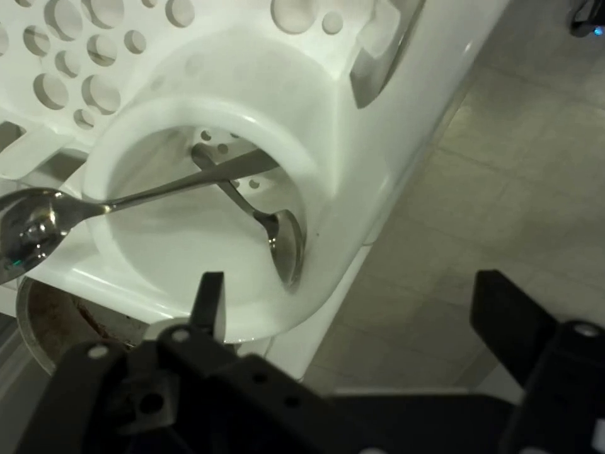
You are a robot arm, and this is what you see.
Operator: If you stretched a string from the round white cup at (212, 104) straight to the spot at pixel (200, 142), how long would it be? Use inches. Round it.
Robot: About 4 in
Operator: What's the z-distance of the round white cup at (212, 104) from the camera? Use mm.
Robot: About 185 mm
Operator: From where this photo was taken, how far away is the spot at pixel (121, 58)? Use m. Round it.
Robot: About 0.27 m
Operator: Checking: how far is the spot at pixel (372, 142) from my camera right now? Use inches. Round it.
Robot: About 7 in
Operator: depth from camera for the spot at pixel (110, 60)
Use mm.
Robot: About 275 mm
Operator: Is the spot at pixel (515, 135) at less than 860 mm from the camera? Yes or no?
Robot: No
